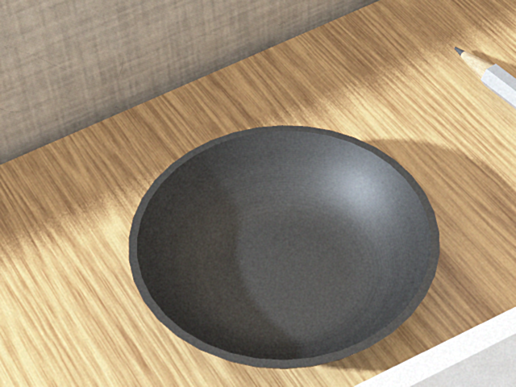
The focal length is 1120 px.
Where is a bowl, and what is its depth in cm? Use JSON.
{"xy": [284, 247], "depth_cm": 41.1}
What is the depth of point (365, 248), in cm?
40.8
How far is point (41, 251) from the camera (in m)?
0.419
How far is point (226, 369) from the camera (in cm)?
38.2
